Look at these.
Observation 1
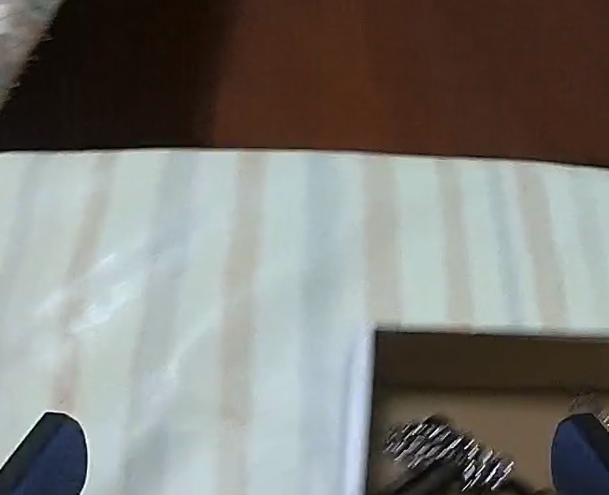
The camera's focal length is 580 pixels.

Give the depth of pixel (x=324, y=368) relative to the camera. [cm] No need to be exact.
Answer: Approximately 25 cm.
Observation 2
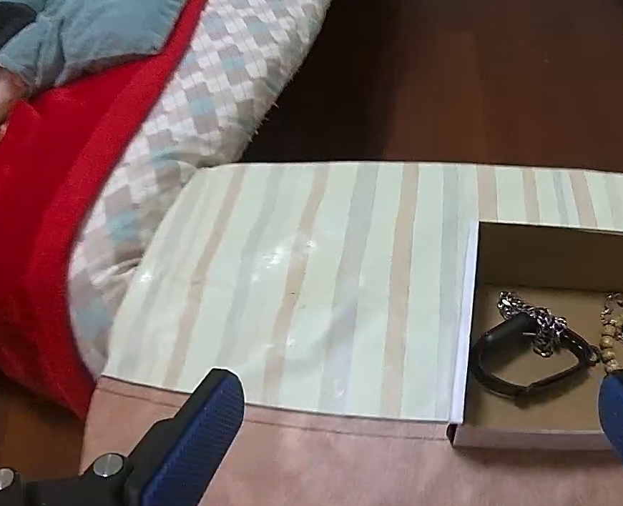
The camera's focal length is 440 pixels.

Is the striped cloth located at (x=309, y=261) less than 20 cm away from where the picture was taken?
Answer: no
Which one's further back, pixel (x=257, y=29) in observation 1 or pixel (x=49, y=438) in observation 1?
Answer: Pixel (x=257, y=29) in observation 1 is more distant.
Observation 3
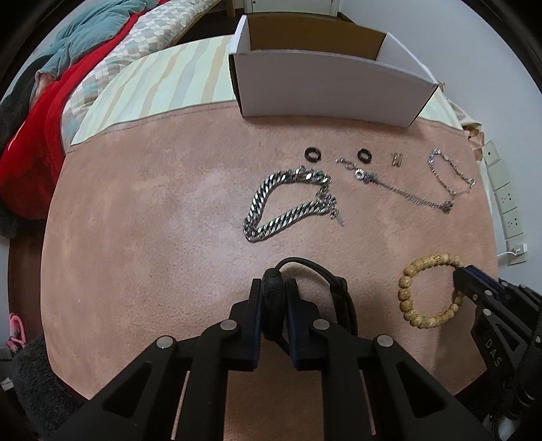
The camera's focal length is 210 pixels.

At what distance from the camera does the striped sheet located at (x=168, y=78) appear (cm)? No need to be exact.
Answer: The depth is 20 cm.
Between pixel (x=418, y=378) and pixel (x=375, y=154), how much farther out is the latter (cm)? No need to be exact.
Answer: My estimate is 12 cm.
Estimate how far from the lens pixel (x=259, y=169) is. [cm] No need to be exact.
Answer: That's 16 cm.
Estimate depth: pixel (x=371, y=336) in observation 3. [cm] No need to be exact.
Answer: It's about 12 cm away.
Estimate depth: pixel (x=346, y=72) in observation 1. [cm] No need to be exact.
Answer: It's roughly 93 cm from the lens.
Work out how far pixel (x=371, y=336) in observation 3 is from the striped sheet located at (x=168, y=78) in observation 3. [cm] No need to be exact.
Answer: ~36 cm
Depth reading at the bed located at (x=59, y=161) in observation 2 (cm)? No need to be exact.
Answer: 41 cm, roughly.
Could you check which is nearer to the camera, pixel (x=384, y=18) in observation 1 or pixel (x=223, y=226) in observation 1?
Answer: I'd say pixel (x=223, y=226) in observation 1.
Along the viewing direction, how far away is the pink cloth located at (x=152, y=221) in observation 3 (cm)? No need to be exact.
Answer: Roughly 15 cm from the viewpoint.
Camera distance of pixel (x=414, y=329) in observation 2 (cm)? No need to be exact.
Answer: Close to 29 cm.
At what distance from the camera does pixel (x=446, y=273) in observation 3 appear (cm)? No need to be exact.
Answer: Roughly 13 cm from the viewpoint.
